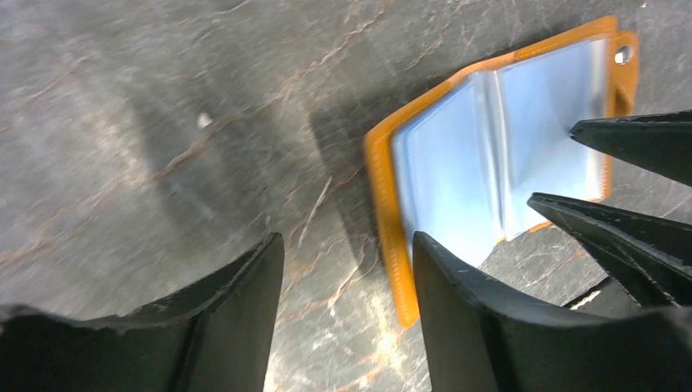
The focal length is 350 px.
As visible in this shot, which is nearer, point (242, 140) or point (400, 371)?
point (242, 140)

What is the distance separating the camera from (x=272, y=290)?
0.404 feet

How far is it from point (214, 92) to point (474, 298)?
0.359ft

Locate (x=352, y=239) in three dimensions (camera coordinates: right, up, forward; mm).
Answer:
(0, -21, 171)

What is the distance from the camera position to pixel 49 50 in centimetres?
10.6

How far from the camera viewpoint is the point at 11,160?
0.364ft

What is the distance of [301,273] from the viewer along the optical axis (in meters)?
0.166

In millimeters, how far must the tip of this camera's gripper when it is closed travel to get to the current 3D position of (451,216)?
53

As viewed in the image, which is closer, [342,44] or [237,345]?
[237,345]

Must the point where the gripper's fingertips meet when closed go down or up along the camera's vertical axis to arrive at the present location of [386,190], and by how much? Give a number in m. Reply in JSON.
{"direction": "up", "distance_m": 0.021}

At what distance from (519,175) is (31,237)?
0.693 ft

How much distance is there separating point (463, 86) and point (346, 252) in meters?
0.093

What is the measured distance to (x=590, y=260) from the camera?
0.852 ft

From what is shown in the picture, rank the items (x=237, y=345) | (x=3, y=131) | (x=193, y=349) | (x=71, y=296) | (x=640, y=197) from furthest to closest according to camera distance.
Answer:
(x=640, y=197) → (x=71, y=296) → (x=3, y=131) → (x=237, y=345) → (x=193, y=349)

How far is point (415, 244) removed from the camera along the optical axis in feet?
0.455

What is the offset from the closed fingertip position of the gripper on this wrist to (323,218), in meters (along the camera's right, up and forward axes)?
(-0.011, 0.009, 0.012)

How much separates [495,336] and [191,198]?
11.7 cm

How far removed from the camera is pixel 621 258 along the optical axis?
157mm

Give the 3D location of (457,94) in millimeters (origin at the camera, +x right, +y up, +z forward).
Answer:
(46, 44, 152)

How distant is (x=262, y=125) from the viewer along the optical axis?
138 millimetres

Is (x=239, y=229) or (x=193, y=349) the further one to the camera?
(x=239, y=229)

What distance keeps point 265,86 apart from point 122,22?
0.048 m

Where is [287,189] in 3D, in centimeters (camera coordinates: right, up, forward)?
(-2.7, 0.3, 15.0)

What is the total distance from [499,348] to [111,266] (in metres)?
0.137

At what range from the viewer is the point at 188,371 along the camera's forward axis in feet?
0.201

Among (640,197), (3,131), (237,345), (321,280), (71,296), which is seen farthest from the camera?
(640,197)

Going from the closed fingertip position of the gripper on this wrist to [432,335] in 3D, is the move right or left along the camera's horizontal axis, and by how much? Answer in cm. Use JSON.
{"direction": "right", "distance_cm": 2.8}
